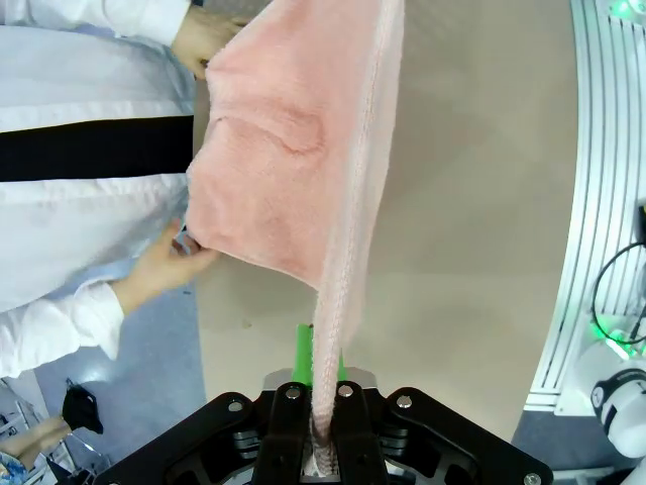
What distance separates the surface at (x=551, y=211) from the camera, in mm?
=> 445 millimetres
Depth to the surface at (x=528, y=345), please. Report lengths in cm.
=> 49.1 centimetres
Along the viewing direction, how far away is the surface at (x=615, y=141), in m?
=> 0.498 metres
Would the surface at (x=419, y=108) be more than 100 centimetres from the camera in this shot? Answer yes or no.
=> no
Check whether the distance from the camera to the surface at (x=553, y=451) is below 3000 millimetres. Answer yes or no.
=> yes
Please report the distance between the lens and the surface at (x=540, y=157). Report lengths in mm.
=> 434 millimetres
